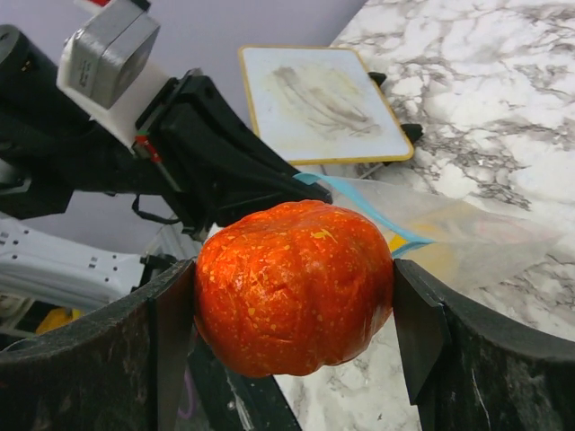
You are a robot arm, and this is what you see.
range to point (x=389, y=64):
66.4 cm
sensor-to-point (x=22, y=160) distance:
29.2 cm
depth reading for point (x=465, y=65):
55.7 cm
